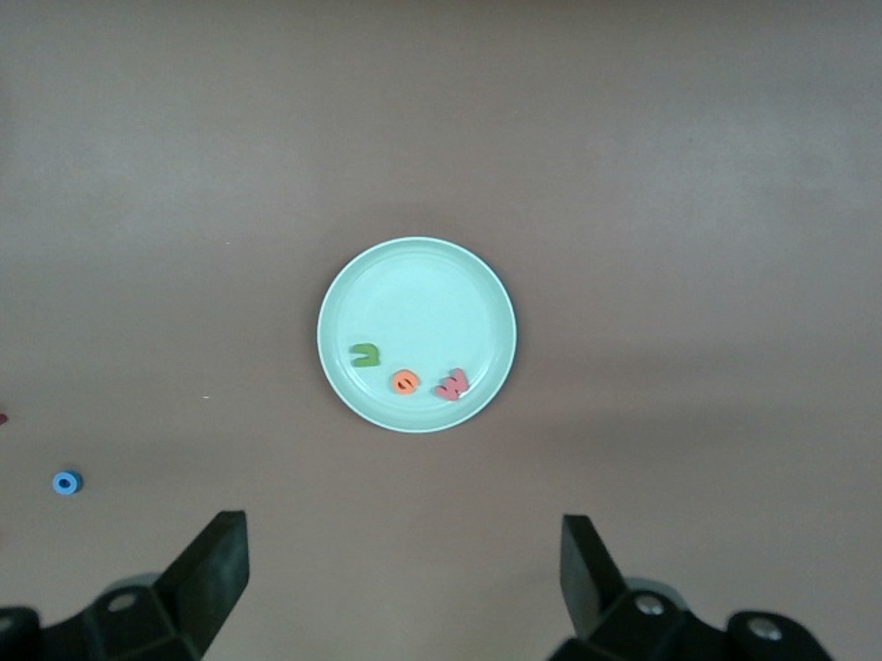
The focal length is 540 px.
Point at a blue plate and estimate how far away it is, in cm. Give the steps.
Location: (415, 302)
Opposite edges: (317, 334), (516, 334)
Size in pixels = 516 - 317 = 199 px
Physical size: about 19.9 cm
Depth = focal length * physical size / size in pixels = 540 * 19.9 / 199 = 54.0 cm
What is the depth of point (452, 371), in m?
0.563
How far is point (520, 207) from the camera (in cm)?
54.5
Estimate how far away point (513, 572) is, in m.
0.610
